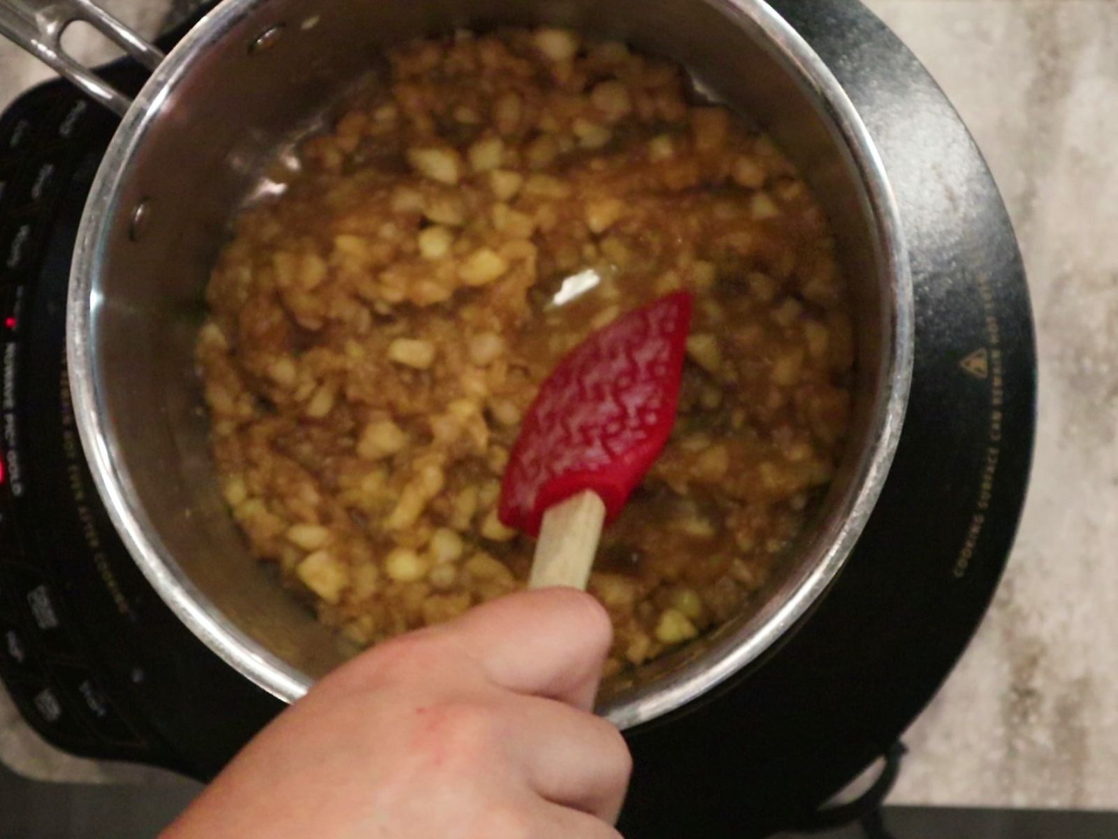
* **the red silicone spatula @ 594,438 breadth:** 1.3 in.
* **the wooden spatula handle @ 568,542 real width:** 0.6 in.
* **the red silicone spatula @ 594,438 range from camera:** 15.0 in.
